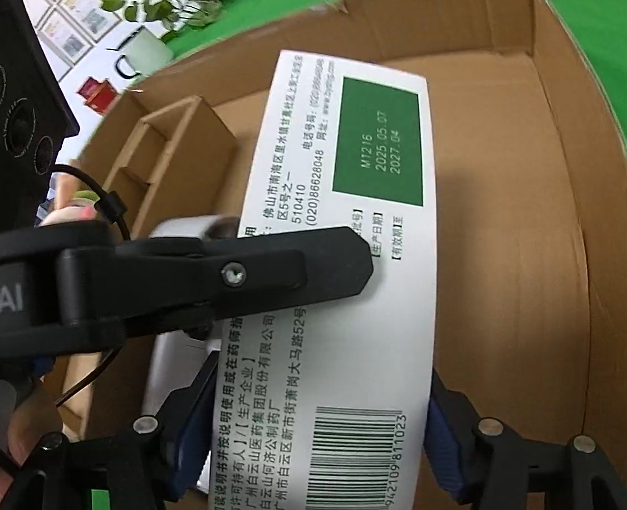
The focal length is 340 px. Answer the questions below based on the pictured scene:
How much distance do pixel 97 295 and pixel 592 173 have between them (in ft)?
0.680

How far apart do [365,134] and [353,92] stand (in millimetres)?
20

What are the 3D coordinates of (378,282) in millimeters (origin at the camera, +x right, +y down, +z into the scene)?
(20, 9, 104)

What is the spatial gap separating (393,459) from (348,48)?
31.3cm

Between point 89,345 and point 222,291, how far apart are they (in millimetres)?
36

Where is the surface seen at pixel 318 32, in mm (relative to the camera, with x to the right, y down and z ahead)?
(4, -203, 265)

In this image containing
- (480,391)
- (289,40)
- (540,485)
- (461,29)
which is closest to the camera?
(540,485)

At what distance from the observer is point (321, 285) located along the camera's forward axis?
95 millimetres

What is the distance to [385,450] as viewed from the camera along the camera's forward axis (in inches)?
3.59

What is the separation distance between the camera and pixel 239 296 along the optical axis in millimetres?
86

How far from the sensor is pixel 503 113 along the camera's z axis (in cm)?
19.8

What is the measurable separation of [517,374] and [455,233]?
8.3 centimetres

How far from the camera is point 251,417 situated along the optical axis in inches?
3.56

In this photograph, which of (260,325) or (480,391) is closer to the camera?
(260,325)

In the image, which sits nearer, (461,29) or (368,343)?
(368,343)

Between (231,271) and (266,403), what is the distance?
0.132 feet

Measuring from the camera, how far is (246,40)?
28.0 centimetres

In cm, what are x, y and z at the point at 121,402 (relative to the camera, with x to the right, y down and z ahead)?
(-11.0, 8.3, 16.1)

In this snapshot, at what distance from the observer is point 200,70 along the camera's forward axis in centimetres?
31.7

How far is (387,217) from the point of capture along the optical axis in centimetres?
10.9

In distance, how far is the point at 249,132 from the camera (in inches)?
11.65

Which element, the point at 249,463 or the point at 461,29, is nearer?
the point at 249,463

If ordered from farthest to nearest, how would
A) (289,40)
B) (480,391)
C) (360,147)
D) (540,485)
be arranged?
(289,40) → (480,391) → (360,147) → (540,485)
